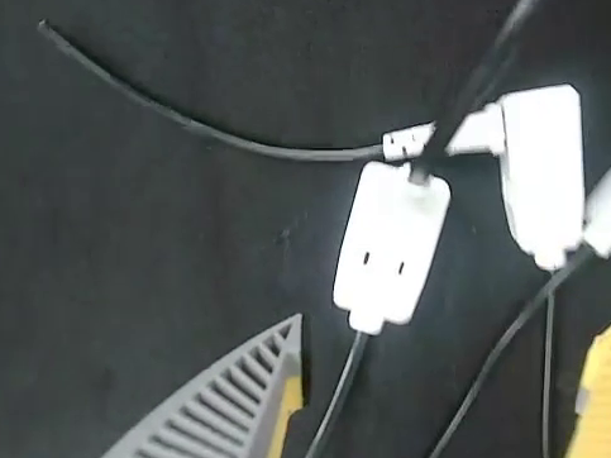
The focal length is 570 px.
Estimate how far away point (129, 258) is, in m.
0.211
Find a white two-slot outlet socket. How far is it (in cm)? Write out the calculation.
Location: (385, 249)
Edge pixels: (365, 333), (410, 169)
Apparent size = sqrt((410 - 365)^2 + (333 - 169)^2) = 170 px
Actual size ≈ 5.7 cm
Depth = focal length * actual size / apparent size = 570 * 5.7 / 170 = 19.1 cm
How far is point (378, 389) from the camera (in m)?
0.211
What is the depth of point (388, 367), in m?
0.209
